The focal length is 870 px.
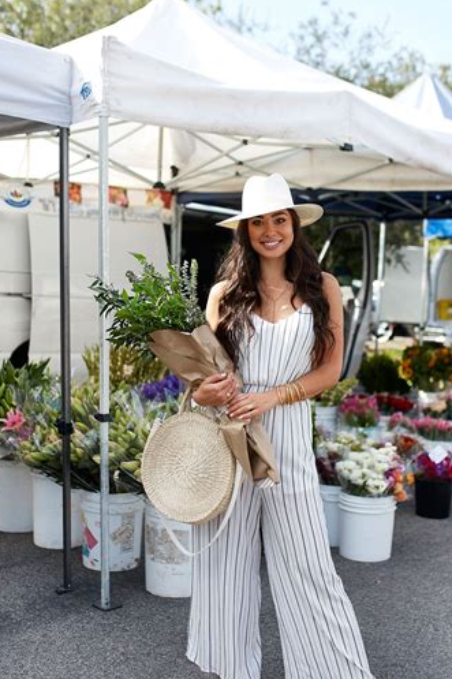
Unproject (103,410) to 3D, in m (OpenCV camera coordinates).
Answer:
(-0.55, 0.32, 3.92)

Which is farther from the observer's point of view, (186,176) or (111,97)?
(186,176)

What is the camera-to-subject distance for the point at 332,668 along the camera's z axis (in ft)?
9.56

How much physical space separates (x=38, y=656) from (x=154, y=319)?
5.17 feet

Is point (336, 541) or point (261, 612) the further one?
point (336, 541)

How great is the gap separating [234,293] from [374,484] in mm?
2035

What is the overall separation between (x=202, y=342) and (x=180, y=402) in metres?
0.27

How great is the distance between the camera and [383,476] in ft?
15.4

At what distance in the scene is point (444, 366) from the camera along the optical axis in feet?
24.5

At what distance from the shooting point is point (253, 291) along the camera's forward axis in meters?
2.97

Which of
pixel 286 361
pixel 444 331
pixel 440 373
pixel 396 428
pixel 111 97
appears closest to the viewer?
pixel 286 361

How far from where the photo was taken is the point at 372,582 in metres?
4.41

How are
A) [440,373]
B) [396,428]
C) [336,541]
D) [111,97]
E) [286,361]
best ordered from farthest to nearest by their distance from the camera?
1. [440,373]
2. [396,428]
3. [336,541]
4. [111,97]
5. [286,361]

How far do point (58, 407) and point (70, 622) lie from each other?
1255mm

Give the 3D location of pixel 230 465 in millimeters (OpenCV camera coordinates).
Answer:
(14, 399, 2771)

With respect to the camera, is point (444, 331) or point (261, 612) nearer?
point (261, 612)

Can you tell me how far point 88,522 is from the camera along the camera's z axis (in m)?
4.43

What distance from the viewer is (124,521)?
4445mm

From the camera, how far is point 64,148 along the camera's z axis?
3979 mm

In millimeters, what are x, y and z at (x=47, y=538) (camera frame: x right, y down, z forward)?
(-970, 1082, 4791)

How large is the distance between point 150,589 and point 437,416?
130 inches

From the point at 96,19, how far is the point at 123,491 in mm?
13575

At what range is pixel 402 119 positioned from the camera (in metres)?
4.86
